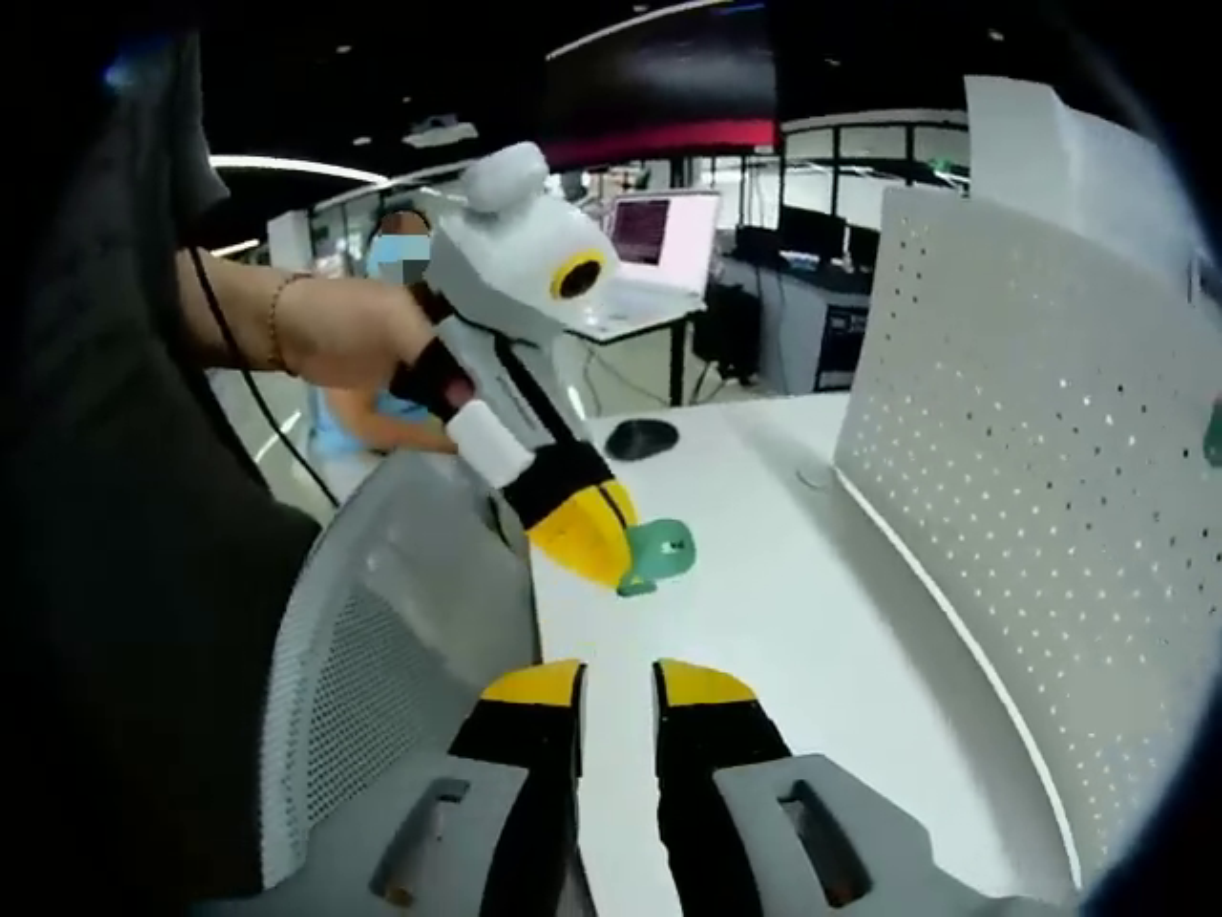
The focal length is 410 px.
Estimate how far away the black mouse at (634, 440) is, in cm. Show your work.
Real span ≈ 9.6 cm
Opposite edges: (608, 440), (678, 440)
Span in the image = 678 - 608 = 70 px
Distance from the camera = focal length · real span / span in the image = 410 · 9.6 / 70 = 56.2 cm
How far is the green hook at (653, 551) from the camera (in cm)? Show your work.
Real span ≈ 2.4 cm
Opposite edges: (648, 522), (658, 579)
Span in the image = √((658 - 648)² + (579 - 522)²) = 58 px
Distance from the camera = focal length · real span / span in the image = 410 · 2.4 / 58 = 17.0 cm
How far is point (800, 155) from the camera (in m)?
3.424
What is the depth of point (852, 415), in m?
0.435
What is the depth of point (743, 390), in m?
2.579
